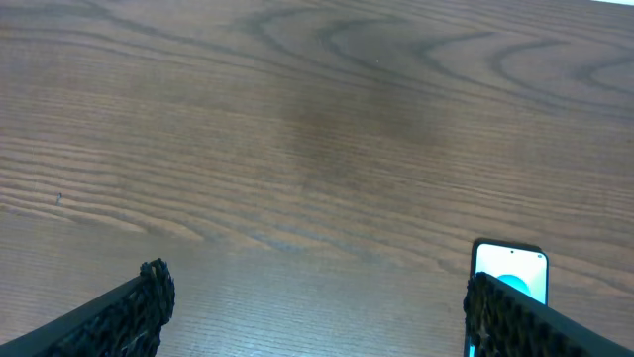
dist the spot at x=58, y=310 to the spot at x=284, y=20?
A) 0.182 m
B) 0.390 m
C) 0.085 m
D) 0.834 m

B

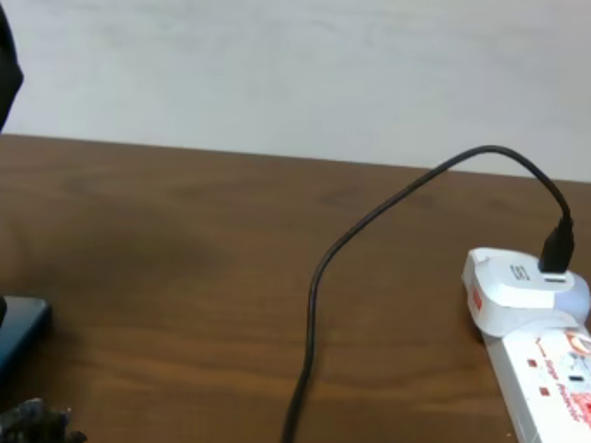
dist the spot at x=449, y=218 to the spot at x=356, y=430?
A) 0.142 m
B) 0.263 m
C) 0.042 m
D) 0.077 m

B

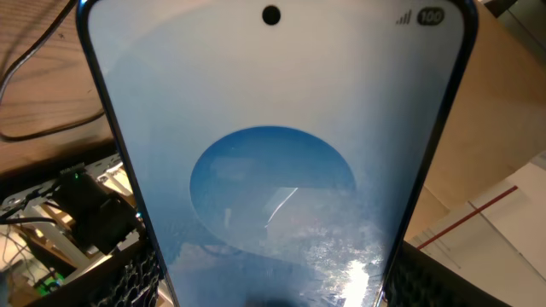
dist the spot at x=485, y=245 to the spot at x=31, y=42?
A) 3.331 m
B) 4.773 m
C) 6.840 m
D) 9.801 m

A

